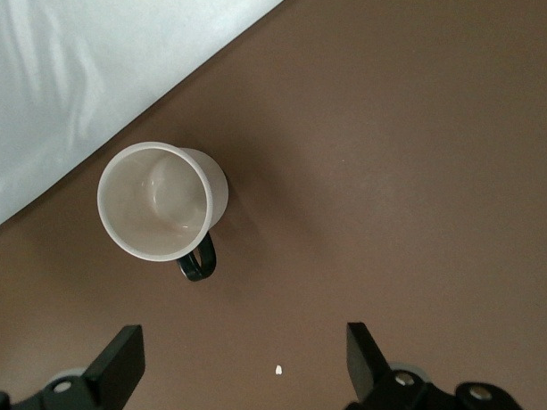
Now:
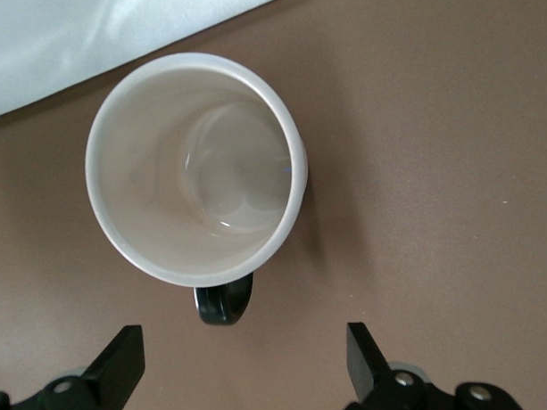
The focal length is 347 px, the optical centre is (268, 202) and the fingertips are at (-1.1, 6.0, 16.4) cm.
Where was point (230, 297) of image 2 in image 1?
[203, 265]
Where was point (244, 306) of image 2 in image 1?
[213, 267]
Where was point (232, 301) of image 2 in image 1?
[205, 267]
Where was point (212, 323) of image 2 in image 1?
[196, 280]
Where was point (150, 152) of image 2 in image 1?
[130, 199]
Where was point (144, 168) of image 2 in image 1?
[130, 209]
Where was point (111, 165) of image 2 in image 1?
[113, 212]
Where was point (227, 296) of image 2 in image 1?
[201, 265]
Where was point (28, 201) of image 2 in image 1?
[59, 256]
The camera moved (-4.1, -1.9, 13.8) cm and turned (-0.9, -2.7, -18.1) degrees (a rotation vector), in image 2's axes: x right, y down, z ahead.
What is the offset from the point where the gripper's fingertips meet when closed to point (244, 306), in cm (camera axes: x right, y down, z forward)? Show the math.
Same point in image 1: (213, 267)
Lens distortion: small
Without the rotation = (213, 267) rotated by (0.9, 2.7, 18.1) degrees = (213, 243)
Shift in y = 243 - 306 = -63 px
Pixels from centre = 243 - 202 = 41 px
Depth = (focal length × move down - pixels from centre × move ahead) / shift = (347 × (-1.9) - 41 × 13.8) / (-63) = (-659.3 - 565.8) / (-63) = -1225.1 / (-63) = 19.4 cm
Right of the camera = (x - centre x) × depth / focal length = (244 - 268) × 19.4 / 347 = -1.3 cm
Down from the camera = (y - centre y) × depth / focal length = (306 - 202) × 19.4 / 347 = 5.8 cm
From the fingertips = (right, down, depth) - fingertips = (-1.3, 5.8, 19.4) - (-1.1, 6.0, 16.4) = (-0.2, -0.2, 3.0) cm
Would the fingertips close on that exact spot? no
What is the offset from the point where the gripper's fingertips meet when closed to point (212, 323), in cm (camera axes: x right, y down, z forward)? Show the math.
Same point in image 1: (196, 280)
Lens distortion: small
Without the rotation = (196, 280) rotated by (0.9, 2.7, 18.1) degrees = (193, 250)
Shift in y = 250 - 323 = -73 px
Pixels from centre = 250 - 202 = 48 px
Depth = (focal length × move down - pixels from centre × move ahead) / shift = (347 × (-1.9) - 48 × 13.8) / (-73) = (-659.3 - 662.4) / (-73) = -1321.7 / (-73) = 18.1 cm
Right of the camera = (x - centre x) × depth / focal length = (212 - 268) × 18.1 / 347 = -2.9 cm
Down from the camera = (y - centre y) × depth / focal length = (323 - 202) × 18.1 / 347 = 6.3 cm
From the fingertips = (right, down, depth) - fingertips = (-2.9, 6.3, 18.1) - (-1.1, 6.0, 16.4) = (-1.8, 0.3, 1.7) cm
Would the fingertips close on that exact spot? no
